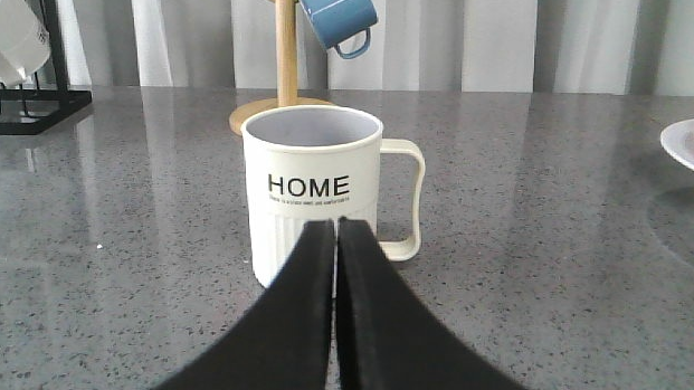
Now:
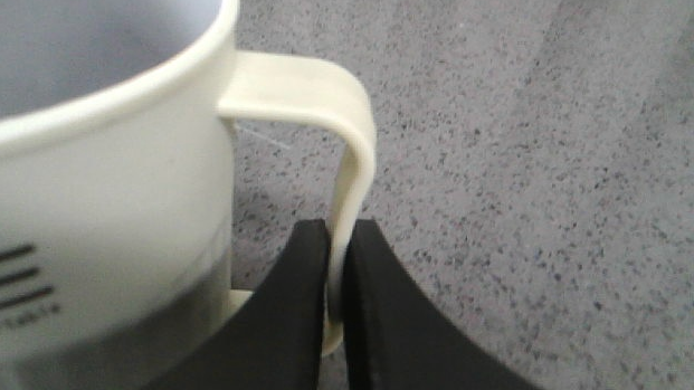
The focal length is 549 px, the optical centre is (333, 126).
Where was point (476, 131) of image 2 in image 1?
[475, 189]
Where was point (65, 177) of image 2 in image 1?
[366, 153]
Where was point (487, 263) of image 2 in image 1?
[488, 233]
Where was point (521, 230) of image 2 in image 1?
[502, 222]
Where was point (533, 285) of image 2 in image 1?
[510, 239]
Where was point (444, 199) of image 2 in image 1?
[463, 214]
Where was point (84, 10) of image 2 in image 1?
[324, 132]
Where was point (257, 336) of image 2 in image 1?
on the gripper
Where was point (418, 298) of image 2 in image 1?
on the gripper
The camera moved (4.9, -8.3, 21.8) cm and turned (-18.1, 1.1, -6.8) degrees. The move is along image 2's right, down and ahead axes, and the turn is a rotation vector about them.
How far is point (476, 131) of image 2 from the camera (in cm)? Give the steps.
In image 1: (475, 189)
Lens distortion: small
Corrected for the turn = (475, 189) rotated by (18.1, -1.1, 6.8) degrees = (467, 30)
Disparity in y = 30 - 131 = -101 px
Pixels from centre = 30 - 126 = -96 px
Depth = (focal length * move down - pixels from centre * move ahead) / disparity = (549 * (-8.3) - (-96) * 21.8) / (-101) = (-4556.7 - (-2092.8)) / (-101) = -2463.9 / (-101) = 24.4 cm
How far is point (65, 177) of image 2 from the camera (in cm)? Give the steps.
In image 1: (366, 153)
Lens distortion: small
Corrected for the turn = (366, 153) rotated by (18.1, -1.1, 6.8) degrees = (363, -20)
Disparity in x = 363 - 65 = 298 px
Pixels from centre = 363 - 333 = 30 px
Depth = (focal length * move right - pixels from centre * move ahead) / disparity = (549 * 4.9 - 30 * 21.8) / 298 = (2690.1 - 654) / 298 = 2036.1 / 298 = 6.8 cm
